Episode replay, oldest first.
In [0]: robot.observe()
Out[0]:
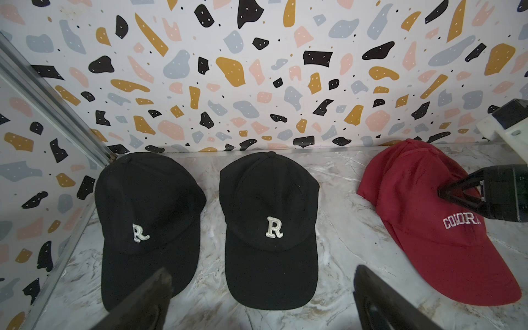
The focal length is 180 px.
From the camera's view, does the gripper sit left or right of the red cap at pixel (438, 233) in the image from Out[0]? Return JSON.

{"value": "left"}

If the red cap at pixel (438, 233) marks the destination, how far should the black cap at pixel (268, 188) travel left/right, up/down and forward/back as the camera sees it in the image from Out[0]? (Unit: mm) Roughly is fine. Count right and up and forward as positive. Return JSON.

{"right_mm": 278, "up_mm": -67, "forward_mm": 1}

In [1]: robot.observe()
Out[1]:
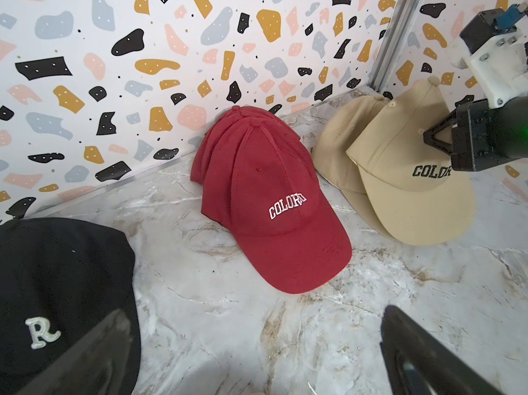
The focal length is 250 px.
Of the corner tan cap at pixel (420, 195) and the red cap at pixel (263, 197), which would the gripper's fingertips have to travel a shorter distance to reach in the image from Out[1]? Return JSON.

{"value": "red cap"}

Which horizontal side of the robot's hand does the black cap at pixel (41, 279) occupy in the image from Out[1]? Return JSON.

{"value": "left"}

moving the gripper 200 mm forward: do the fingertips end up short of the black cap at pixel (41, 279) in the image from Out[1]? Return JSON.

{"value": false}

